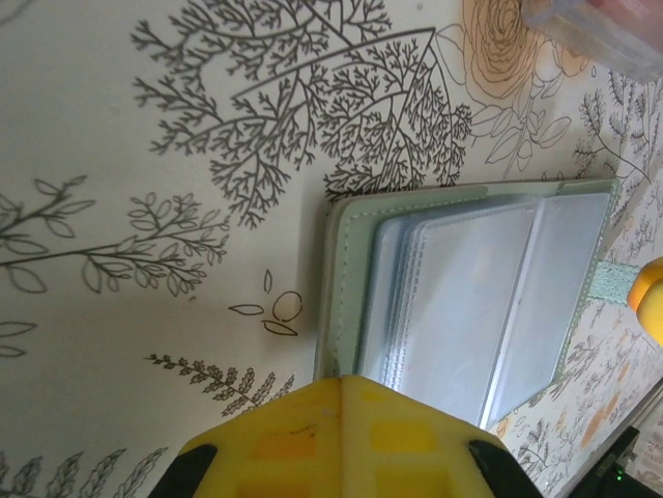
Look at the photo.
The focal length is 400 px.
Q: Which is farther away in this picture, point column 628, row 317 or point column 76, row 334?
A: point column 628, row 317
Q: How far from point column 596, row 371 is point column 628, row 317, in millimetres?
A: 48
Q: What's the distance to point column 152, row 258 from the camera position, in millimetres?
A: 65
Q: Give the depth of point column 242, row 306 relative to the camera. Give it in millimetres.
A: 79
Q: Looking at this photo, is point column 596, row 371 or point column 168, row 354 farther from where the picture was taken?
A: point column 596, row 371
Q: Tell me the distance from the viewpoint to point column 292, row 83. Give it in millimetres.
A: 71
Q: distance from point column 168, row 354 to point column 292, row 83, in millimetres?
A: 53
